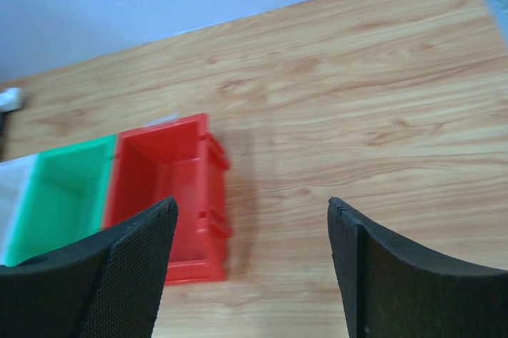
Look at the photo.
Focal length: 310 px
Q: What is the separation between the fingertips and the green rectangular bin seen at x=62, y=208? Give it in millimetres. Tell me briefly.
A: About 389 mm.
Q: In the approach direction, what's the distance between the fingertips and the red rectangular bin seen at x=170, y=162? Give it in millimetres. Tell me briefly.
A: The red rectangular bin seen at x=170, y=162: 196 mm.
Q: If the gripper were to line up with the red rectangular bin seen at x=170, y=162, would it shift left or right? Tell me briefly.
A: Left.
